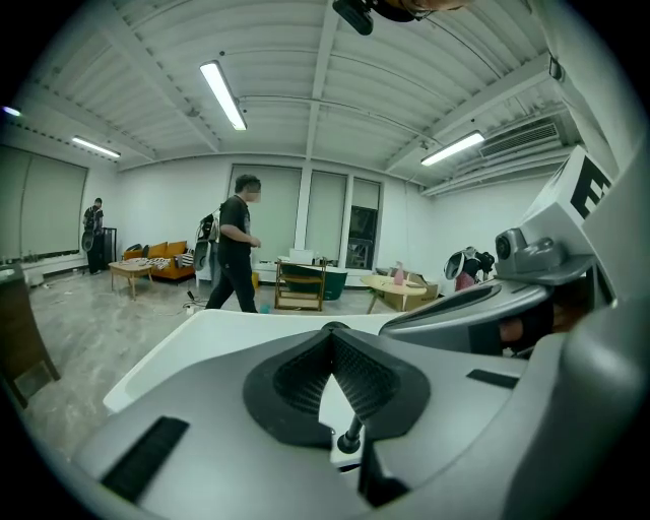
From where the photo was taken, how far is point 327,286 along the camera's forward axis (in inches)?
101.33

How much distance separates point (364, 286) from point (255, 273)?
2.389 meters

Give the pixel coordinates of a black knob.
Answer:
(351, 439)

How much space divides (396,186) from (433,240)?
1.680m

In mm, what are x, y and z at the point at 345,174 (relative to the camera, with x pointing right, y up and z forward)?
(429, 1828, 3134)

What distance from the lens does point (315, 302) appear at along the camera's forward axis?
2161mm

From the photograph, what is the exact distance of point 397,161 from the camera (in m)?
2.519

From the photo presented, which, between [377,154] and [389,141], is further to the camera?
[377,154]

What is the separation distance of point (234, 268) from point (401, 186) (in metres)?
3.858

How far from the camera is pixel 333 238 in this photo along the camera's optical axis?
10.963ft

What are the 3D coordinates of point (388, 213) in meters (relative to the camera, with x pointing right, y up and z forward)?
(1.445, 1.001, 3.355)

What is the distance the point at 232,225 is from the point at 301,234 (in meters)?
1.977

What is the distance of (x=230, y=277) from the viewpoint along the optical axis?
128.2 centimetres

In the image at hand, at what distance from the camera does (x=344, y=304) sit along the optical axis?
2.548 metres

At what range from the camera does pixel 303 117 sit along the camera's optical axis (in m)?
1.822

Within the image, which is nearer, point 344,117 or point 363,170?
point 344,117

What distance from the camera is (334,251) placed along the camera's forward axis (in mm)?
3376

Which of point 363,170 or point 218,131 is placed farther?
point 363,170
